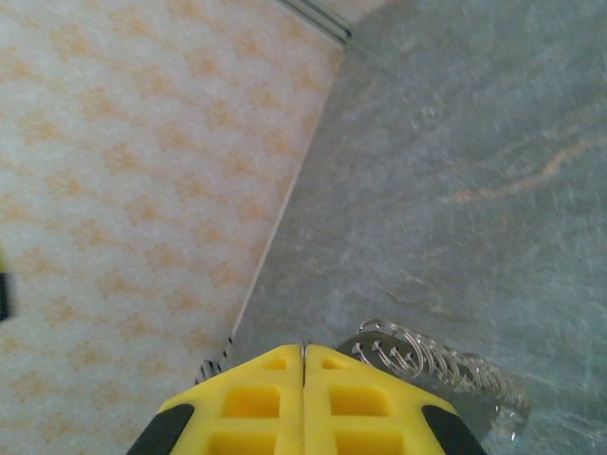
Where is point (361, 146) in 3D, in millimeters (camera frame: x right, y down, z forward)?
(74, -107, 507)

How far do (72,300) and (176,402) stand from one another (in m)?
0.702

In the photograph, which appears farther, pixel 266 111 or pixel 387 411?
pixel 266 111

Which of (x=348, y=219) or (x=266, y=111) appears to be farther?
(x=266, y=111)

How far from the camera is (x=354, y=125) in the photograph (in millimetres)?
546

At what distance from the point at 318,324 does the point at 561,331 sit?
0.275 m

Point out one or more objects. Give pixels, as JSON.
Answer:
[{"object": "coiled strand", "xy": [394, 354]}]

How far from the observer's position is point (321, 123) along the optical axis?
2.147ft

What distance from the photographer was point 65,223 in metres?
0.617

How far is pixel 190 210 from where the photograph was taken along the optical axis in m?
0.697

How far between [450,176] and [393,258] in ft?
0.321

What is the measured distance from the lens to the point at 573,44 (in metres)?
0.285

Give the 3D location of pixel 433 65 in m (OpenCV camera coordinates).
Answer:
(0.147, -0.184, 0.428)

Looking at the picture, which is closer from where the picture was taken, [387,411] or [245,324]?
[387,411]

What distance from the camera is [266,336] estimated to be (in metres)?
0.562

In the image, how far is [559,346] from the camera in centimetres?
22.5

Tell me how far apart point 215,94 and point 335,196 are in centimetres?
32.9

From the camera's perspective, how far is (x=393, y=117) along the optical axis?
46.6 cm
